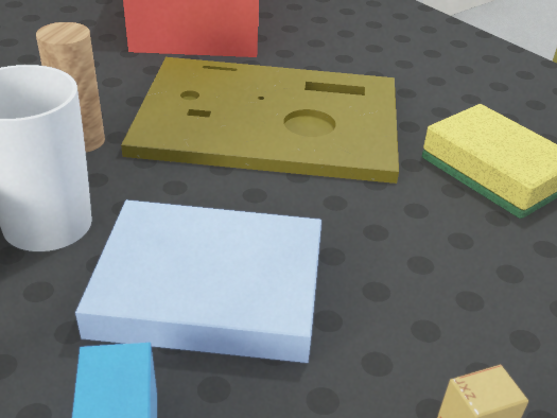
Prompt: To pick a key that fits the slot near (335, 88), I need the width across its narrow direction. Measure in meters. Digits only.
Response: 0.014

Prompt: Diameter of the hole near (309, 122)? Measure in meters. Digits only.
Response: 0.037

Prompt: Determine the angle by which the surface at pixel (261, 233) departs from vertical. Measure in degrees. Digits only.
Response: 90

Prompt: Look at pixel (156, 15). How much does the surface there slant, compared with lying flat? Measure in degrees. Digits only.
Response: 90

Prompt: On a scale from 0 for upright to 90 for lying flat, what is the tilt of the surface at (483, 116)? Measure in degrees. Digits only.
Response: 90

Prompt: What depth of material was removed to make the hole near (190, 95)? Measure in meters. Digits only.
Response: 0.004

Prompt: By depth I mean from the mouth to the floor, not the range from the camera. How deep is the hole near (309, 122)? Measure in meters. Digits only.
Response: 0.005

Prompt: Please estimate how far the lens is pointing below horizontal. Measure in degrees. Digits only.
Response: 38

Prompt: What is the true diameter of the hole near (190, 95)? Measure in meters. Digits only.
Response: 0.014

